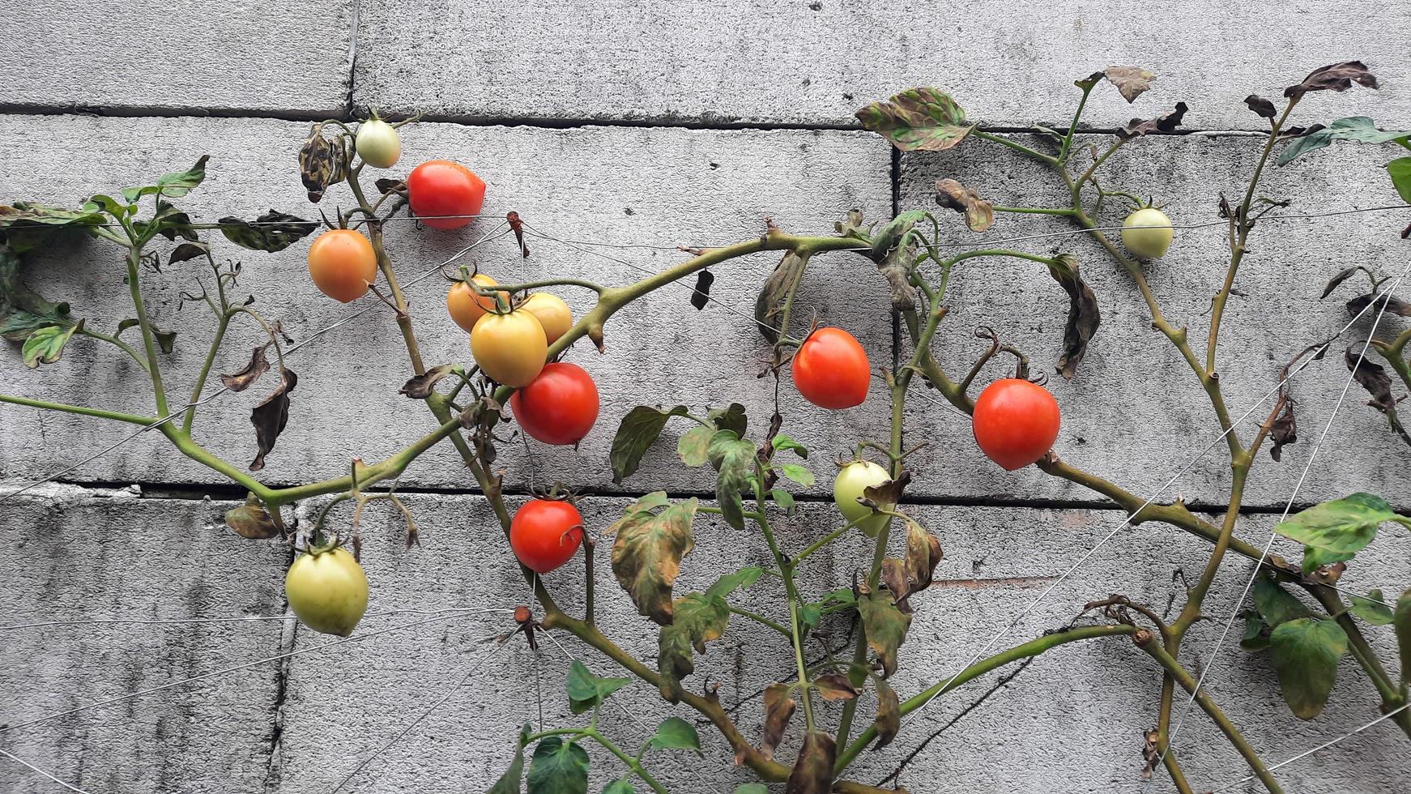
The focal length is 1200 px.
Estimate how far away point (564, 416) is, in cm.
69.5
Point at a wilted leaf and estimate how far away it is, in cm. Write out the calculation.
Position in the image: (652, 552)
Endpoints: (645, 615), (659, 493)
Span in pixels = sqrt((659 - 645)**2 + (615 - 493)**2) = 123 px
Physical span ~ 6.7 cm
Depth = focal length * physical span / span in pixels = 1200 * 6.7 / 123 = 65.4 cm
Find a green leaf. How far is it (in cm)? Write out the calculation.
Position in the image: (1338, 527)
Endpoints: (1285, 536), (1391, 510)
Span in pixels = sqrt((1391 - 1285)**2 + (536 - 510)**2) = 109 px
Physical span ~ 6.3 cm
Depth = focal length * physical span / span in pixels = 1200 * 6.3 / 109 = 69.4 cm
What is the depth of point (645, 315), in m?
0.802
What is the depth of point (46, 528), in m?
0.766
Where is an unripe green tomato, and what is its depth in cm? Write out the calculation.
Position in the image: (328, 591)
Endpoints: (306, 553), (350, 633)
Span in pixels = sqrt((350 - 306)**2 + (633 - 553)**2) = 91 px
Physical span ~ 4.8 cm
Depth = focal length * physical span / span in pixels = 1200 * 4.8 / 91 = 63.3 cm
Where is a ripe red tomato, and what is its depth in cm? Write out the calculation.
Position in the image: (1015, 422)
Endpoints: (1012, 470), (1017, 378)
Span in pixels = sqrt((1017 - 1012)**2 + (470 - 378)**2) = 92 px
Physical span ~ 5.3 cm
Depth = focal length * physical span / span in pixels = 1200 * 5.3 / 92 = 69.1 cm
